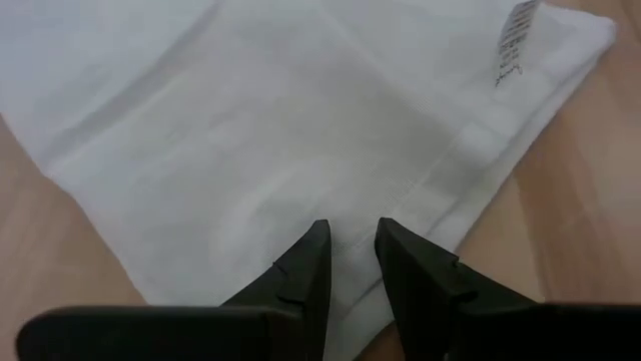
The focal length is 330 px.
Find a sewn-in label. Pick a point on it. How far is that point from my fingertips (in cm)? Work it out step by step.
Where the fingertips would meet: pixel (353, 241), depth ≈ 11.0 cm
Sewn-in label: pixel (516, 40), depth ≈ 13.2 cm
Forward = object depth - fingertip depth = 13.2 - 11.0 = 2.2 cm
Right of the fingertips ≈ 7.0 cm
Down from the fingertips ≈ -7.8 cm
Distance = √(forward² + right² + down²) = √(2.2² + 7.0² + (-7.8)²) = 10.7 cm
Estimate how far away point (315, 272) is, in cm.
6.9
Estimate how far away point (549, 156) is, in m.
0.11
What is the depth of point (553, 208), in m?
0.11
